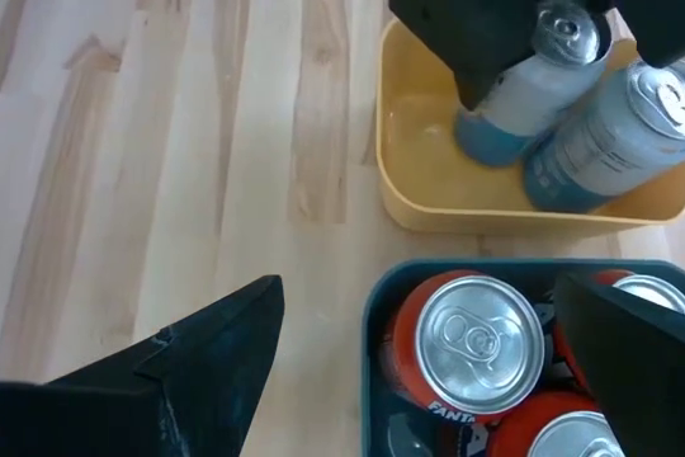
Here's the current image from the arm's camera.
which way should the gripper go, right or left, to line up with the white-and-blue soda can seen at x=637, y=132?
right
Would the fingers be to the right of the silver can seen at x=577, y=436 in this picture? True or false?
false
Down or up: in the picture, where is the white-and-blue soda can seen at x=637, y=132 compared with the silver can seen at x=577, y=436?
up
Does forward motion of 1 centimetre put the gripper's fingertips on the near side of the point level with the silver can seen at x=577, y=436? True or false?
true
